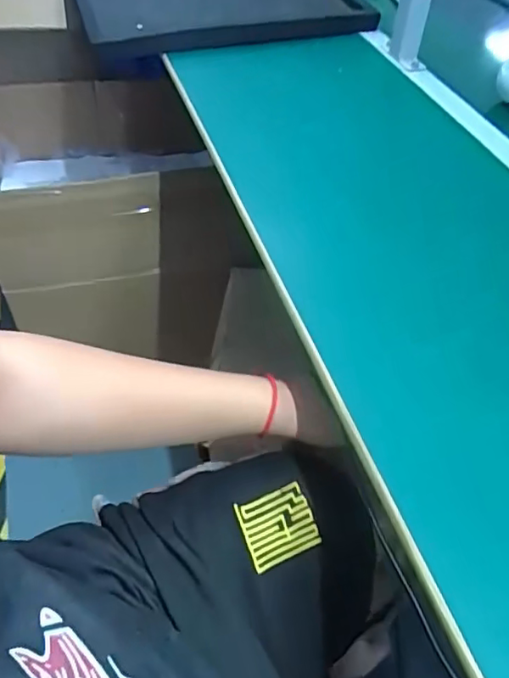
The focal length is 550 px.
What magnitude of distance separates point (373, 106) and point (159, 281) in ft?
1.587

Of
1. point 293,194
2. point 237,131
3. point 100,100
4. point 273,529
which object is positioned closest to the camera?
point 273,529

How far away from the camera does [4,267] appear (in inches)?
37.24

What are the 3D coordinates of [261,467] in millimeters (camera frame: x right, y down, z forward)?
(6, 115, 491)

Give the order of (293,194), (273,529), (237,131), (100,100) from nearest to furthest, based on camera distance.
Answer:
(273,529) < (237,131) < (293,194) < (100,100)

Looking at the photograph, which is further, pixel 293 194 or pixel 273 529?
pixel 293 194

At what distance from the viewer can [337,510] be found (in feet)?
1.623

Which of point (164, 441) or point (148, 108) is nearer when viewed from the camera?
point (164, 441)

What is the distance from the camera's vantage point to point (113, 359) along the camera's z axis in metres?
0.449

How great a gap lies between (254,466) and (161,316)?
635 millimetres

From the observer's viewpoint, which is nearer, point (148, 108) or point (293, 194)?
point (293, 194)

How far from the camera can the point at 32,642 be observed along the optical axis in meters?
0.277

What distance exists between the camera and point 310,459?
49.1 centimetres

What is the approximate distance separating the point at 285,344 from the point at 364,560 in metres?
0.651

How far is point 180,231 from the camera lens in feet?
3.196

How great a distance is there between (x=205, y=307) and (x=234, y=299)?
2.33 inches

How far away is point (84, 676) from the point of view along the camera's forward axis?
0.274 meters

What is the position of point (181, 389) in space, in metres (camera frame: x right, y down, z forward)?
(-0.059, 0.041, 0.448)

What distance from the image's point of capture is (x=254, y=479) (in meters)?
0.482

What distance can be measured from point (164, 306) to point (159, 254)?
0.112 m

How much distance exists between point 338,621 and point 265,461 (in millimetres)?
165

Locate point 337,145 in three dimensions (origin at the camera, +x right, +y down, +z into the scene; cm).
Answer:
(14.7, -34.3, 97.7)

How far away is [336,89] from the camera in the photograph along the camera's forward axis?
89.1 centimetres
